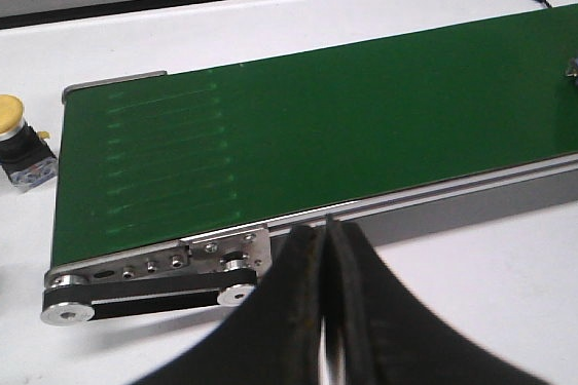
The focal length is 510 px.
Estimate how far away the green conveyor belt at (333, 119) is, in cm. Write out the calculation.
True size ≈ 38.1 cm
Endpoints: (59, 179), (563, 69)
Size in pixels = sqrt((563 - 59)^2 + (179 - 69)^2) = 516 px
Distance = focal length * true size / size in pixels = 510 * 38.1 / 516 = 37.7 cm
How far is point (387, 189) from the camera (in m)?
0.334
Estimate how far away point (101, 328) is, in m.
0.347
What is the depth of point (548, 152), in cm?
35.3
